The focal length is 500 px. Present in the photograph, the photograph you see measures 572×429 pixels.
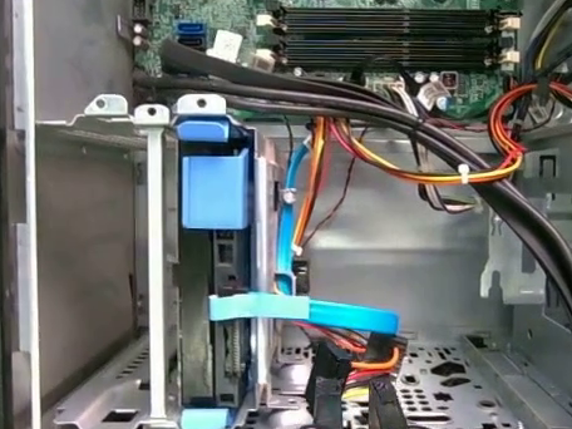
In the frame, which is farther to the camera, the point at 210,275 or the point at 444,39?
the point at 444,39

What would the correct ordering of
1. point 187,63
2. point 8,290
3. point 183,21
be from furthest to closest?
point 183,21 > point 187,63 > point 8,290

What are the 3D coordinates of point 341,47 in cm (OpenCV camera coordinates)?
(3.5, -10.4, 30.5)

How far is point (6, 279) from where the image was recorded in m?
0.17

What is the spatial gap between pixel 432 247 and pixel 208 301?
0.20 metres

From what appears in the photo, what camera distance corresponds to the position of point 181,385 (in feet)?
0.62

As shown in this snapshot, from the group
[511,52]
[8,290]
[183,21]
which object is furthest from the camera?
[183,21]

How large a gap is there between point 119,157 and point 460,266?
0.23 metres

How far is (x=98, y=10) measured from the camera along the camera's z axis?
277mm

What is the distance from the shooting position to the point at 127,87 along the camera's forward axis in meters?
0.32

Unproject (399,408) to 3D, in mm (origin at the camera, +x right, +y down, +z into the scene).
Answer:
(31, 52, 133)

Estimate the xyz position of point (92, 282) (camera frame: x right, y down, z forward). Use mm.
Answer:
(-102, 36, 272)

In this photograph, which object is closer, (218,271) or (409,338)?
(218,271)

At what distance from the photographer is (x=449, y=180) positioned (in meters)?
0.23

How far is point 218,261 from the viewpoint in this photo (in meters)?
0.19

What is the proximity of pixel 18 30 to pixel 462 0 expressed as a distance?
0.25 m

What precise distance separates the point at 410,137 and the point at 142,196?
7.29 inches

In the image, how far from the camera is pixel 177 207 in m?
0.19

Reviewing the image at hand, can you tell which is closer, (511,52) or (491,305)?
(511,52)

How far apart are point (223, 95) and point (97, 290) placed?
12.6 cm

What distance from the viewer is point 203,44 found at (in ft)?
1.03

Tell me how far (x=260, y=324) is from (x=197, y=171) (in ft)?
0.21

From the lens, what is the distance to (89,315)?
26.5cm
